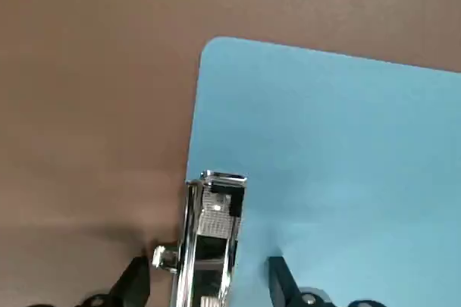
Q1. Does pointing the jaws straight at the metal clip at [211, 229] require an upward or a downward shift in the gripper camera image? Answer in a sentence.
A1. Head up to aim at the metal clip at [211, 229].

